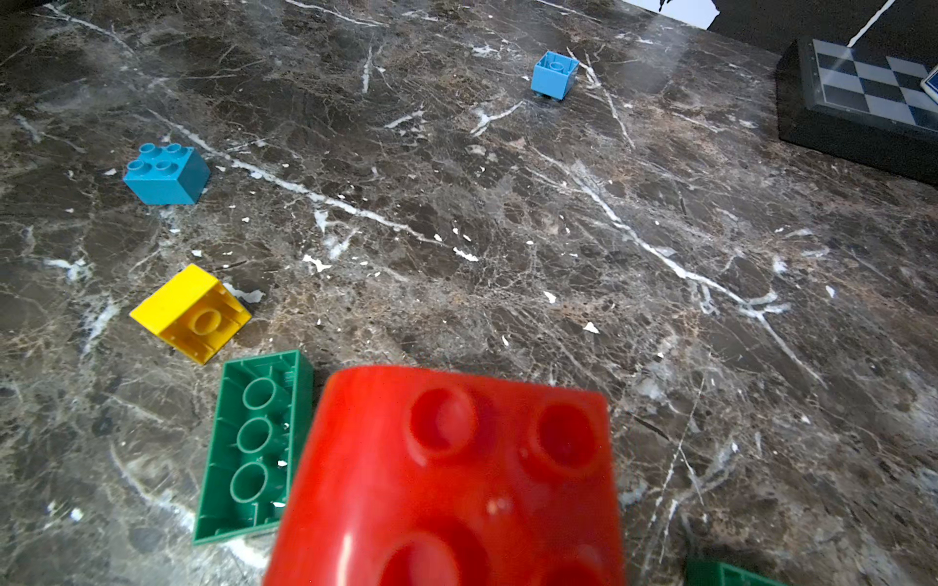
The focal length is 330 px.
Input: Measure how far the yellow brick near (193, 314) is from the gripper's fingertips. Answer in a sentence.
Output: The distance separating the yellow brick near (193, 314) from the fingertips is 0.145 m.
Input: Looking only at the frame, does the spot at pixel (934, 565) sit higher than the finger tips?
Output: No.
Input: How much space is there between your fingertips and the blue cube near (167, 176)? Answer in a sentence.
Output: The distance separating the blue cube near (167, 176) from the fingertips is 0.250 m.
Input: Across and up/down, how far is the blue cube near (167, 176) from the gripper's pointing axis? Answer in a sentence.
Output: The in-plane displacement from the gripper axis to the blue cube near (167, 176) amounts to 0.188 m to the left and 0.062 m up.
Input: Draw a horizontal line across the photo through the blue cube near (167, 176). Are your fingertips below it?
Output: Yes.
